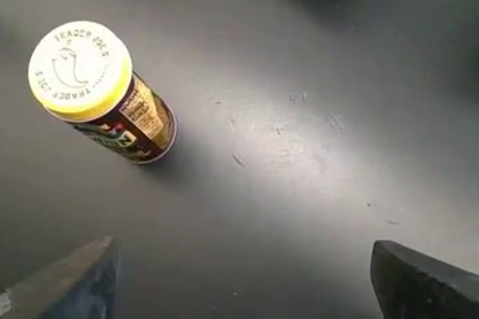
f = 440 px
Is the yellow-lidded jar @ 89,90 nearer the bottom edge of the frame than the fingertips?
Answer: no
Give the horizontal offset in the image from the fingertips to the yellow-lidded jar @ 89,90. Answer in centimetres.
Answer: left 6.7 cm
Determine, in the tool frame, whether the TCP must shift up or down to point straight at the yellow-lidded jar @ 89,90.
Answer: up
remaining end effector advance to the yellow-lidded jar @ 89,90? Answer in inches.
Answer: approx. 4.6 in
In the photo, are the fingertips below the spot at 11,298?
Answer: no
